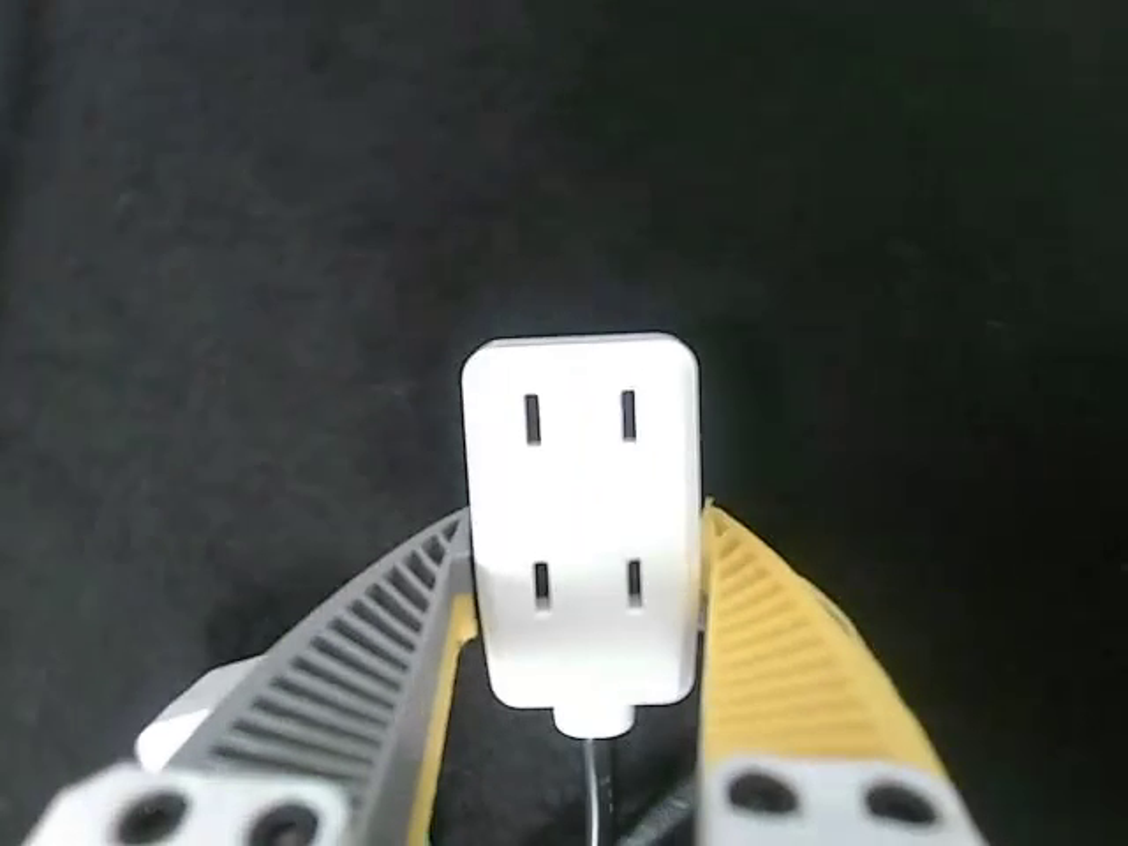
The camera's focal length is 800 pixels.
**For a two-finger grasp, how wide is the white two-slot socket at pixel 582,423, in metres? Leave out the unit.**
0.031

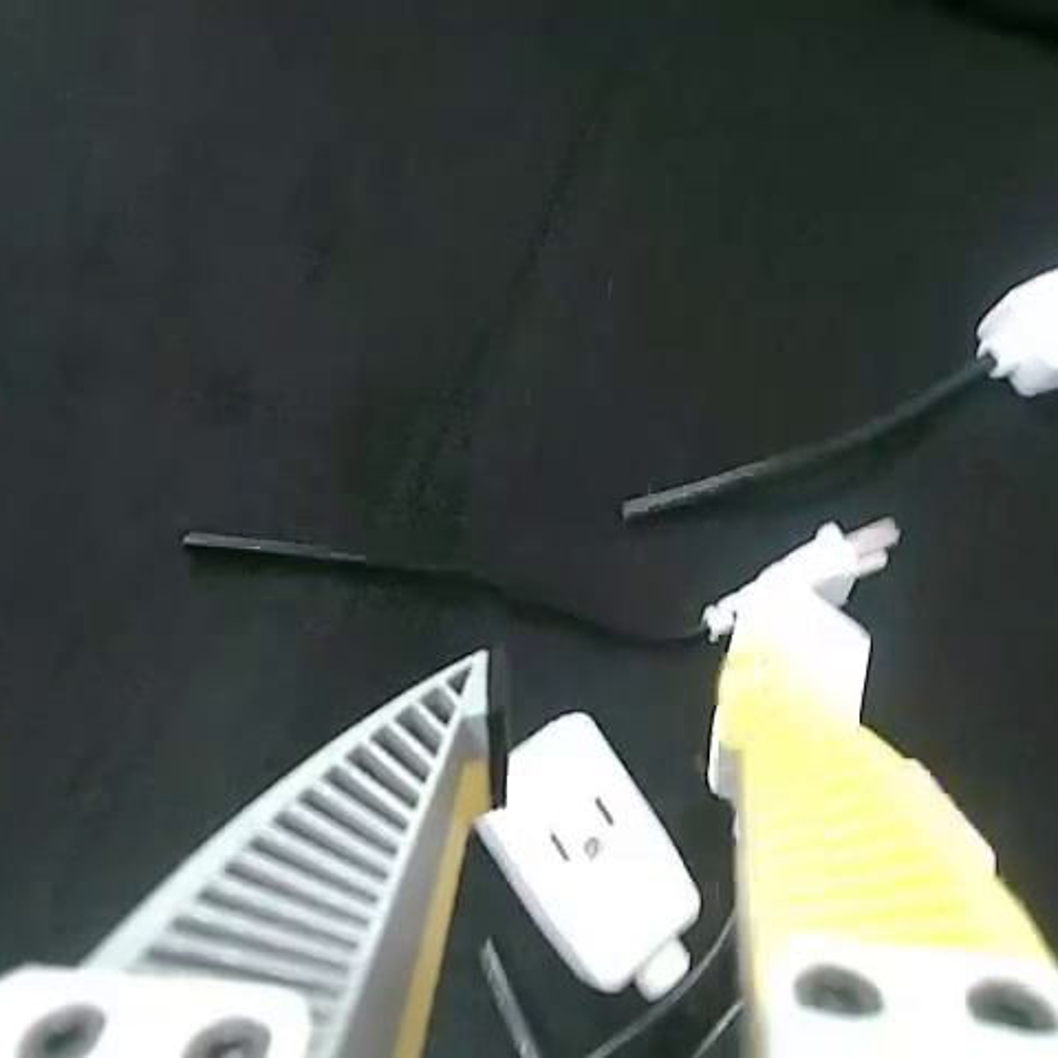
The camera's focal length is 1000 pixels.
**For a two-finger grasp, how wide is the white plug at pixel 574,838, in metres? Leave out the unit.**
0.032

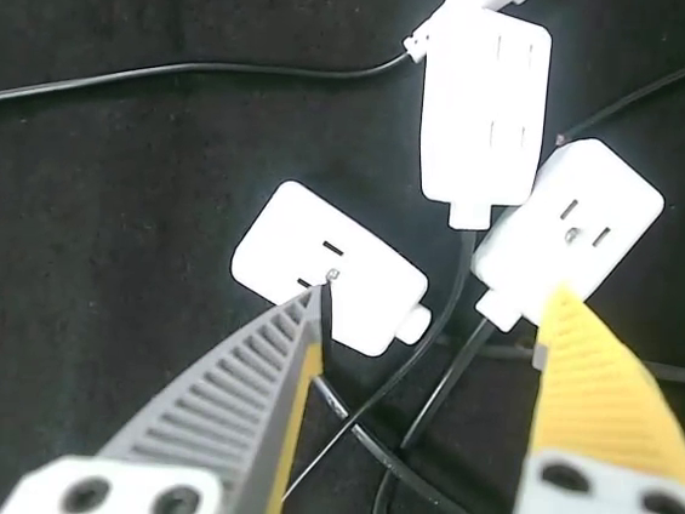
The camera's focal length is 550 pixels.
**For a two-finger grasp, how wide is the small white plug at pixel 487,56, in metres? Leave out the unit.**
0.032

